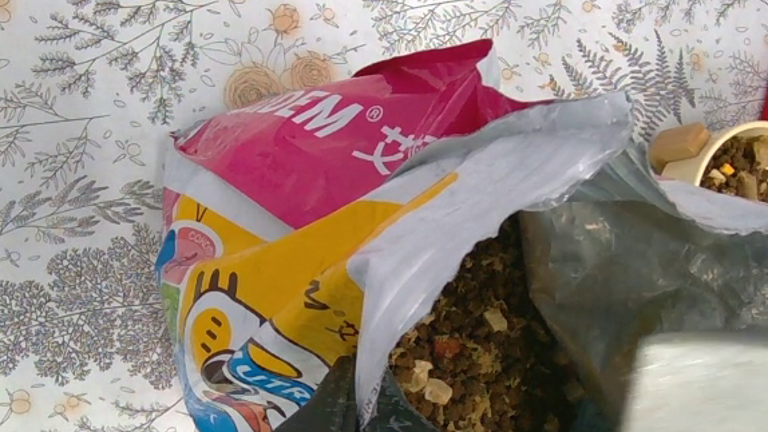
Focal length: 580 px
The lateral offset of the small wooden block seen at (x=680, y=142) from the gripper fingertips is 23.1 cm to the right.
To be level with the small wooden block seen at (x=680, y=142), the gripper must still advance 27.7 cm.
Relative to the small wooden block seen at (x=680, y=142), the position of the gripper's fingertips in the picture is lower.
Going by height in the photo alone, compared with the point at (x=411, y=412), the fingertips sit higher.
